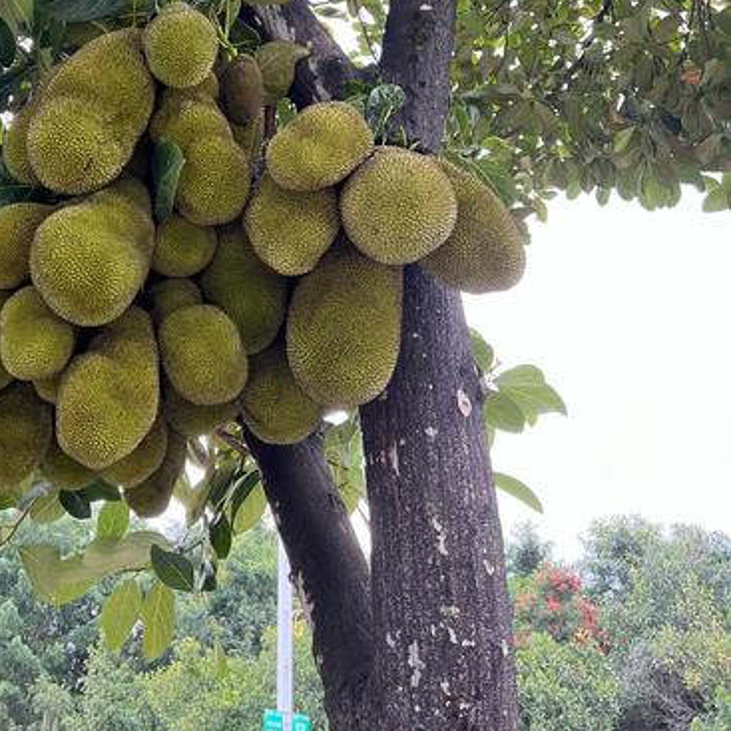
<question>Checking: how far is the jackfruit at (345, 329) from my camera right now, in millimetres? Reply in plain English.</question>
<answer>Measured from the camera, the jackfruit at (345, 329) is 3405 mm away.</answer>
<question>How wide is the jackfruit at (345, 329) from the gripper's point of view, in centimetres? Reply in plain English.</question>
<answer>To fit around the jackfruit at (345, 329), the fingers should spread 22.0 cm.</answer>
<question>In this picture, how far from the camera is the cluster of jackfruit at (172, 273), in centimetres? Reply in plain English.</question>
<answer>The cluster of jackfruit at (172, 273) sits 361.9 cm from the camera.</answer>
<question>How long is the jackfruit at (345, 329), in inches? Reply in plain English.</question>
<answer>Based on the photo, the length of the jackfruit at (345, 329) is estimated at 12.6 in.</answer>
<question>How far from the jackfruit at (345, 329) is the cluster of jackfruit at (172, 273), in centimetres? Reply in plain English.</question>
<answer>The Euclidean distance from the cluster of jackfruit at (172, 273) to the jackfruit at (345, 329) measures 42.0 cm.</answer>
